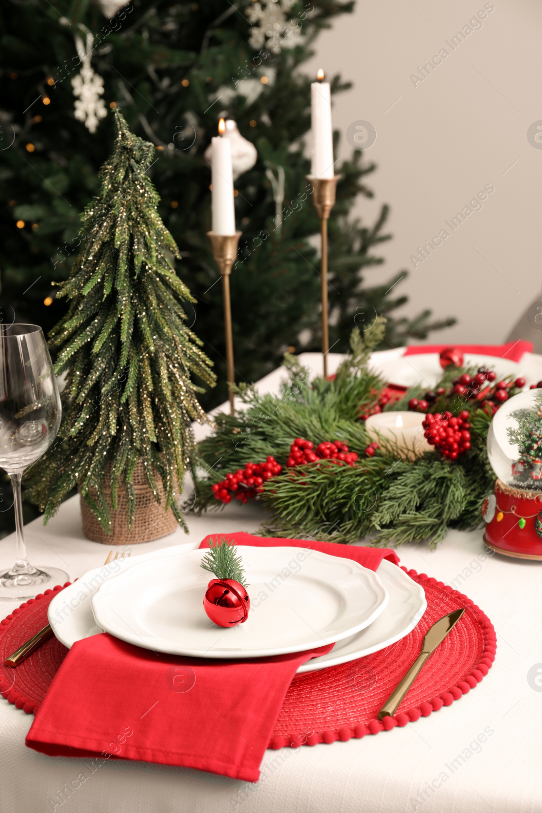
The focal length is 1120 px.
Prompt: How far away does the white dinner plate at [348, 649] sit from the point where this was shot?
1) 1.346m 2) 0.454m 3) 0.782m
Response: 3

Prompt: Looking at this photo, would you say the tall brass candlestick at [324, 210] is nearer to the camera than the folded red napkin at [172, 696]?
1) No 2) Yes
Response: 1

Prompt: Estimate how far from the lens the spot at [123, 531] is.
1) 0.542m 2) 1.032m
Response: 2

